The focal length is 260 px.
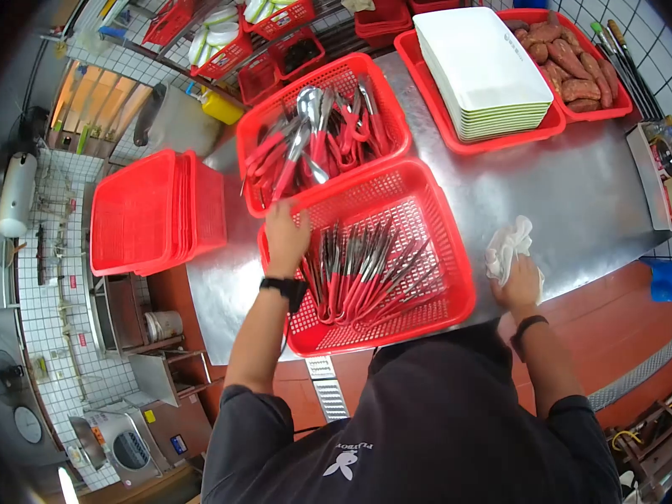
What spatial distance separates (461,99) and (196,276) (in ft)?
3.39

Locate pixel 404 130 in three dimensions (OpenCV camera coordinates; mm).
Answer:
(141, -256, 487)

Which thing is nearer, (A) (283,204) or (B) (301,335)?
(A) (283,204)

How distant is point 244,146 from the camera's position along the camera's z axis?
65.7 centimetres

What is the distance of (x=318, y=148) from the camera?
0.60 metres

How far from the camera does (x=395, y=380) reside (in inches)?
15.70

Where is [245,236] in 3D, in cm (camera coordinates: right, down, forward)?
(-29.3, -5.1, 80.4)

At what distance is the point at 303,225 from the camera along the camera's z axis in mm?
493

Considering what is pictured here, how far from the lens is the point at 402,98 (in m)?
0.60

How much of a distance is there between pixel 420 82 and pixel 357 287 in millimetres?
511

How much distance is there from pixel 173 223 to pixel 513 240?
0.86 metres

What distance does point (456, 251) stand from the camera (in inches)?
17.58

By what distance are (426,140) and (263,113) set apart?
0.47m

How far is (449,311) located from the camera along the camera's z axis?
0.47 metres

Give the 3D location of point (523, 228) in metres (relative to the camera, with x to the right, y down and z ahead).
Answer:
(0.412, -0.056, 0.459)

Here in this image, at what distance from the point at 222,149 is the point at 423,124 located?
736mm

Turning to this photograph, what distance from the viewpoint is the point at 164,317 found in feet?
7.08

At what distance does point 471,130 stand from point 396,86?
32.3 cm

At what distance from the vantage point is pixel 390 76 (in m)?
0.62
